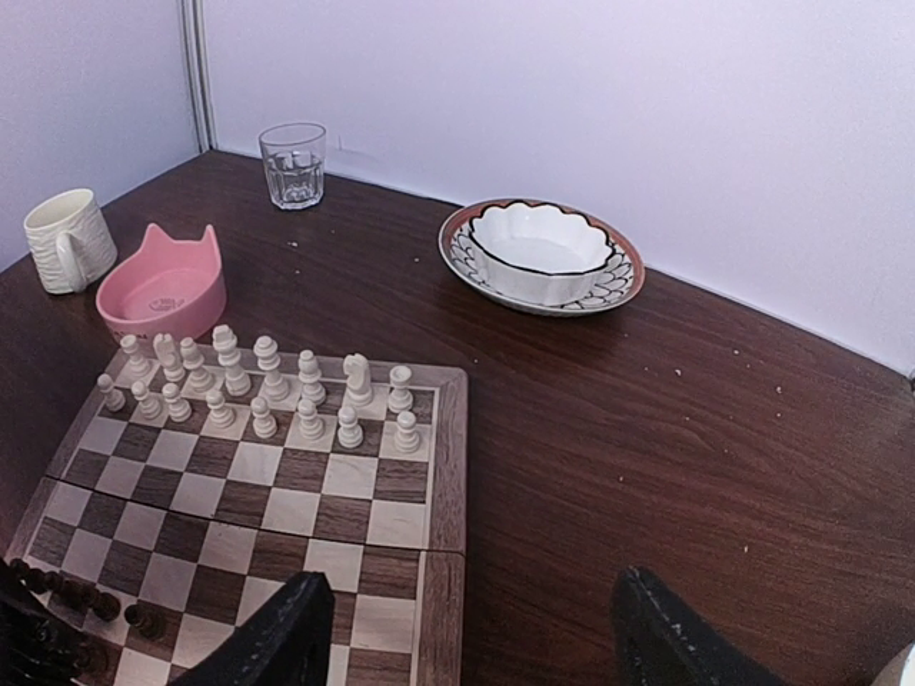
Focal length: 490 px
Q: how far from the dark pawn near (145,618) are the gripper tips right now
A) 40.3 centimetres
B) 10.3 centimetres
C) 20.4 centimetres
A: C) 20.4 centimetres
Q: Estimate how much forward motion is left before the fingertips draw even with the cream bowl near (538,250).
A) 43.3 centimetres
B) 29.3 centimetres
A: A) 43.3 centimetres
Q: Tell me which way, left or right, the TCP should go for the chessboard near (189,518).
A) right
B) left
A: B) left
